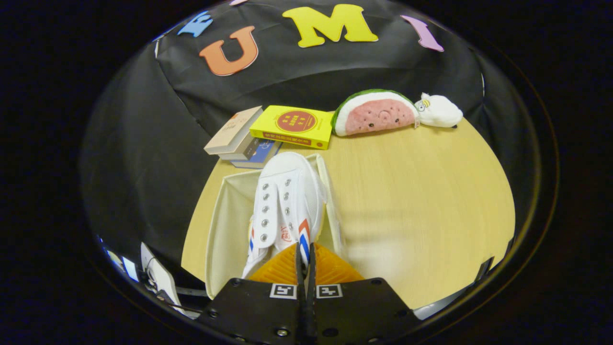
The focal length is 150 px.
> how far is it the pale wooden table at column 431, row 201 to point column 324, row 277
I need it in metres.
roughly 0.330 metres
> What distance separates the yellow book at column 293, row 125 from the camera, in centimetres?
47.6 centimetres from the camera.
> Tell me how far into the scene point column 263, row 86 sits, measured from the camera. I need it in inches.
Looks like 24.0 inches.
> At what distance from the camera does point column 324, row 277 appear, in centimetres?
8.1 centimetres, roughly.
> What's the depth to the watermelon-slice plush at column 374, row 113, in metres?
0.395 metres or so.
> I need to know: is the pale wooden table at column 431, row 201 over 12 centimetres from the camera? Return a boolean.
true
